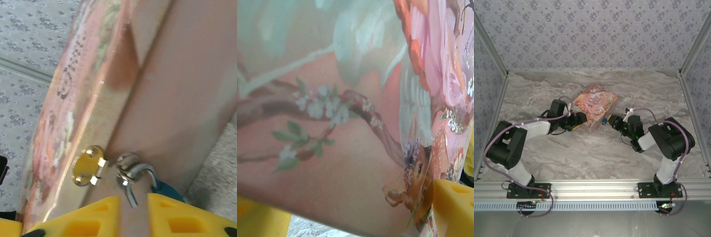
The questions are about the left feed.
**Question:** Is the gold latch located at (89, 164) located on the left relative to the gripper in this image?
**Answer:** yes

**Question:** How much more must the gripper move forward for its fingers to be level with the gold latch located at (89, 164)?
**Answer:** 1.6 cm or so.

